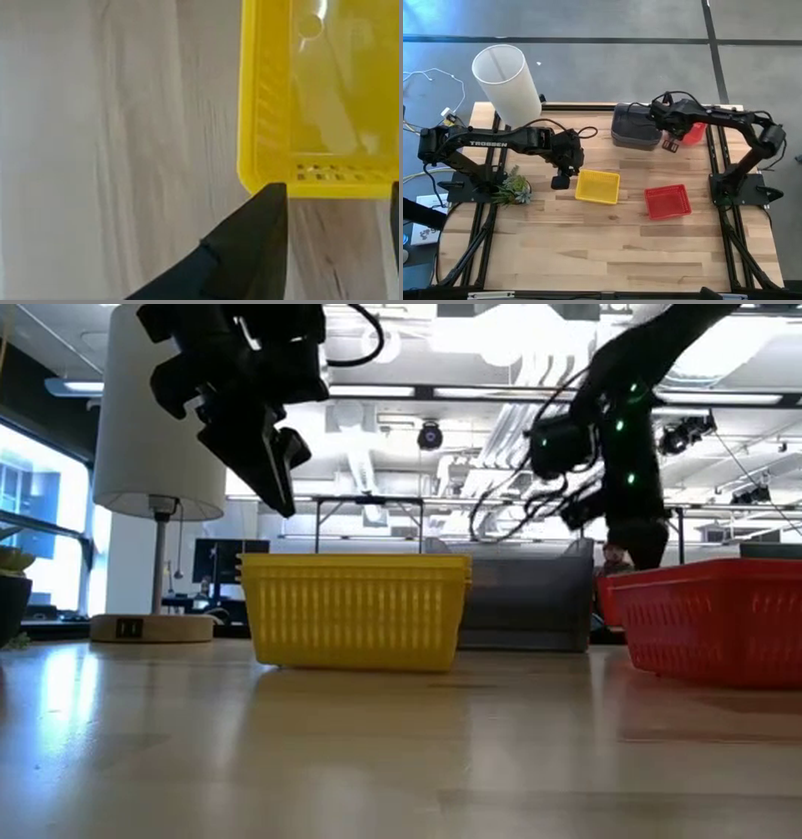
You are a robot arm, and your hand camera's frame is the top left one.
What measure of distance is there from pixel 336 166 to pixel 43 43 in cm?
15.6

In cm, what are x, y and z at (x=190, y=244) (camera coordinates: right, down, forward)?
(-0.3, 4.4, 23.1)

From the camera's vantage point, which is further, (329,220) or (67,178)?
(67,178)

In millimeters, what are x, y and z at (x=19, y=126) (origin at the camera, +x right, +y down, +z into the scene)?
(-84, -12, 250)

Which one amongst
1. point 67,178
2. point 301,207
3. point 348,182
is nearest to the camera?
point 348,182

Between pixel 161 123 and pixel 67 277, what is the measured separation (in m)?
0.083

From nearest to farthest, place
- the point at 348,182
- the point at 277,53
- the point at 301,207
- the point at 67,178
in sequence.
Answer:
the point at 348,182 < the point at 277,53 < the point at 301,207 < the point at 67,178

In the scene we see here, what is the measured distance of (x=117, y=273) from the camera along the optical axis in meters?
0.236

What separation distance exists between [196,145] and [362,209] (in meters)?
0.086

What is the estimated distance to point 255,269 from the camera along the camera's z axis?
6.6 centimetres

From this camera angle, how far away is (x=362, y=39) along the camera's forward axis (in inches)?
8.64

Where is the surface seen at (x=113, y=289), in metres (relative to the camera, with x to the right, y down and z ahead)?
(-0.038, 0.064, 0.236)

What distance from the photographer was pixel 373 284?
214mm

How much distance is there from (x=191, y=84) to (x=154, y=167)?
0.144 ft

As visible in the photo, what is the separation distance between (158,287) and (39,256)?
19.4cm

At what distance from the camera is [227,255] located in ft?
0.233

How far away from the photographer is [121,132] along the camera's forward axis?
24.1 centimetres

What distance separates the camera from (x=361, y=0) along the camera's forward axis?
0.724 feet

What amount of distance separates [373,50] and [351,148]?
0.163 feet

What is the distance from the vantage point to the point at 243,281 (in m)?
0.064

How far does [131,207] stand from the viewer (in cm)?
23.7

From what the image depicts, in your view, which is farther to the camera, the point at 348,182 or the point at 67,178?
the point at 67,178

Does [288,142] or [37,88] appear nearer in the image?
[288,142]
